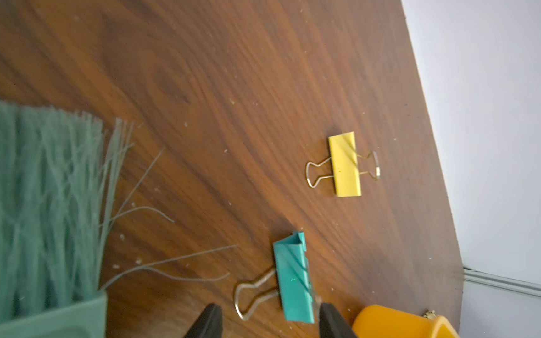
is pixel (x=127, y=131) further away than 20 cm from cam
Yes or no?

no

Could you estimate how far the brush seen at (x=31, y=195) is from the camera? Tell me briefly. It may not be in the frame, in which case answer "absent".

Somewhere near 7.0 cm.

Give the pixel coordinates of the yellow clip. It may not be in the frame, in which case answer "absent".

(x=345, y=164)

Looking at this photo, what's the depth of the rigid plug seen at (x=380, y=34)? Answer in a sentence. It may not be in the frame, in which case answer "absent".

absent

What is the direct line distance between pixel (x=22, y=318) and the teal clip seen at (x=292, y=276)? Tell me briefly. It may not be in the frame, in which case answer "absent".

Roughly 12.2 cm in a straight line.

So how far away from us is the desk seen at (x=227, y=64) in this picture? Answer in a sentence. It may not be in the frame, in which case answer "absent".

The desk seen at (x=227, y=64) sits about 13.0 cm away.

